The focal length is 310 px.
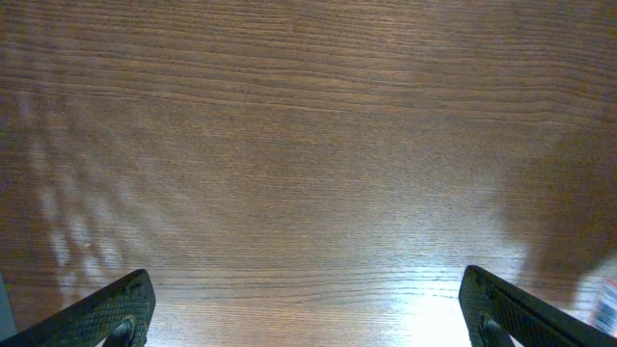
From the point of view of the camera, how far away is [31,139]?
0.771 ft

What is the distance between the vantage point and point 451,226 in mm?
260

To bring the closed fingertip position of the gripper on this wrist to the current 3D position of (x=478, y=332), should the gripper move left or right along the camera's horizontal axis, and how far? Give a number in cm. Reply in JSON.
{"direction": "right", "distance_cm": 4.8}

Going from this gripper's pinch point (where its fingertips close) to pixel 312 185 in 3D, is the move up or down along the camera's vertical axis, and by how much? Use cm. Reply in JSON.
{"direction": "up", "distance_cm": 2.5}

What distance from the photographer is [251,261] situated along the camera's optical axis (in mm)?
266

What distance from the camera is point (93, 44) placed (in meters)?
0.22

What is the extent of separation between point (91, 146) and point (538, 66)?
1.111ft

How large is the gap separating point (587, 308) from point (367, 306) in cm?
20.3

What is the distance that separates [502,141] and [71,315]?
0.891 ft

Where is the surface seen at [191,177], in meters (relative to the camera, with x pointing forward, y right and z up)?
(0.245, -0.092, -0.003)

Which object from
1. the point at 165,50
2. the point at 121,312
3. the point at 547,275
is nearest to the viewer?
the point at 121,312

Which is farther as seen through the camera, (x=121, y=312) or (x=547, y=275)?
(x=547, y=275)

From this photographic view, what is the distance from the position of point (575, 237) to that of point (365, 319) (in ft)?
0.63

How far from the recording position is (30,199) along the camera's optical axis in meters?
0.25

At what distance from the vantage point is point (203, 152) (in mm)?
240

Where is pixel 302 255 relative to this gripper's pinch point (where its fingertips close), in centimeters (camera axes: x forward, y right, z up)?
(17.0, -0.5, -3.5)

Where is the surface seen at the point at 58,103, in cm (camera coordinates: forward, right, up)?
(22.8, -18.5, 5.2)

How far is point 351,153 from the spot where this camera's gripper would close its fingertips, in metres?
0.16

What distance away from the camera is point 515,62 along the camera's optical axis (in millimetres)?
224

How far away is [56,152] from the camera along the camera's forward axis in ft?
0.78

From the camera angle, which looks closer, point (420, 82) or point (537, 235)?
point (420, 82)

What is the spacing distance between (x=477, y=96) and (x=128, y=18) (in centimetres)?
25.5

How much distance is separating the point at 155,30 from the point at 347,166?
6.61 inches

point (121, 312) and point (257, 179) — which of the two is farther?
point (257, 179)

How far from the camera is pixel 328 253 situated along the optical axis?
265mm

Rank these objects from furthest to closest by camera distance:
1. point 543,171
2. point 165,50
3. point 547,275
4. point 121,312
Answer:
point 547,275
point 543,171
point 165,50
point 121,312

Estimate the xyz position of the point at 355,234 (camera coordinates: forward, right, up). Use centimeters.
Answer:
(26.0, 3.8, -5.0)
